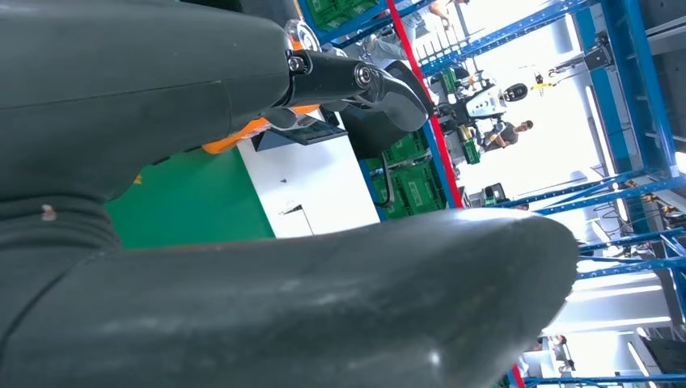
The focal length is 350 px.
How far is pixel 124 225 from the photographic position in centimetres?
46.5

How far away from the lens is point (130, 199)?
0.483 metres
